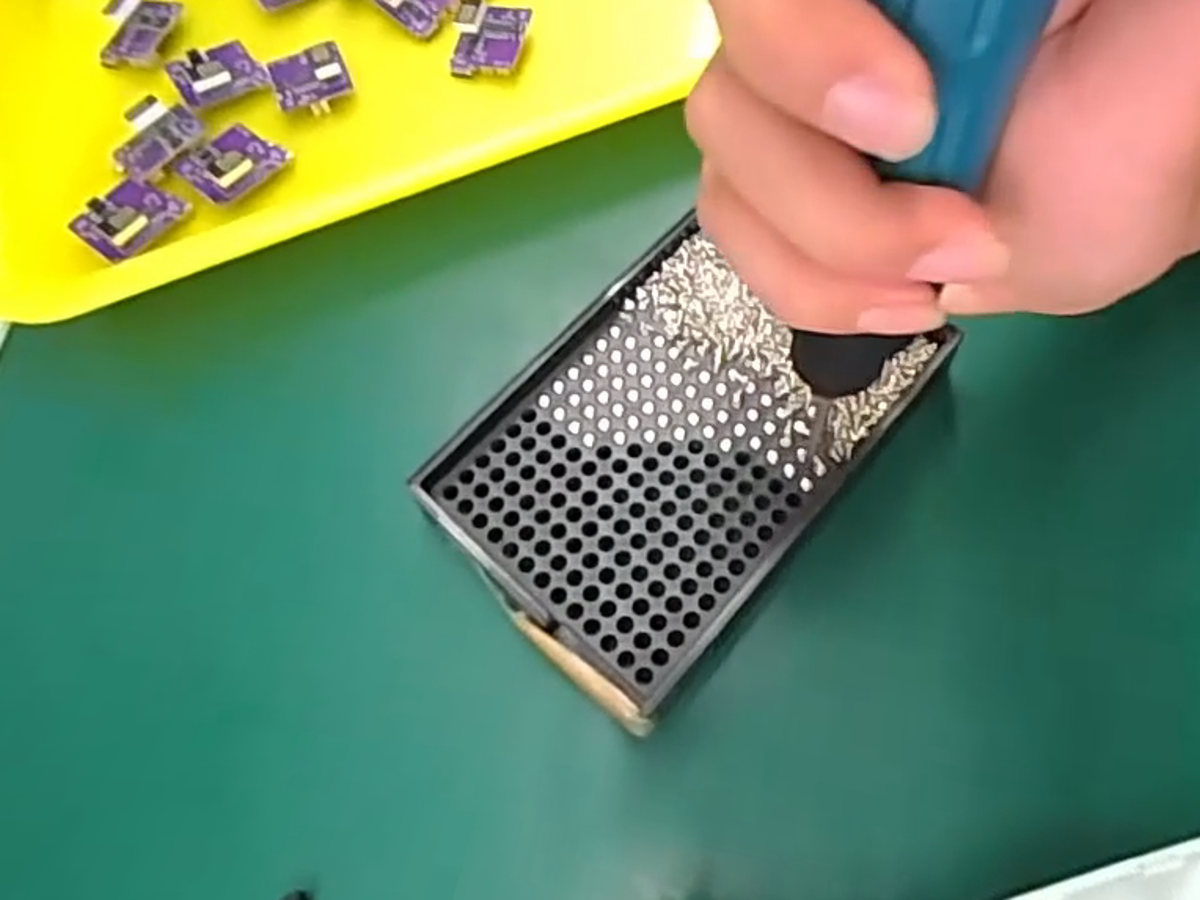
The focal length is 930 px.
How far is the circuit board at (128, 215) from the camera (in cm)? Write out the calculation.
Endpoints: (159, 187), (94, 252)
Actual size ≈ 3.0 cm
Apparent size = √((159 − 94)² + (252 − 187)²) = 92 px
Distance = focal length × actual size ÷ apparent size = 930 × 3.0 ÷ 92 = 30.3 cm
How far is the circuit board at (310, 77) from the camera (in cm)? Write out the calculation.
Endpoints: (275, 96), (347, 67)
Actual size ≈ 2.7 cm
Apparent size = √((347 − 275)² + (96 − 67)²) = 78 px
Distance = focal length × actual size ÷ apparent size = 930 × 2.7 ÷ 78 = 32.2 cm
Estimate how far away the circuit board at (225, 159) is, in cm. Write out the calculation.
Endpoints: (173, 171), (290, 158)
Actual size ≈ 3.9 cm
Apparent size = √((290 − 173)² + (171 − 158)²) = 118 px
Distance = focal length × actual size ÷ apparent size = 930 × 3.9 ÷ 118 = 30.7 cm
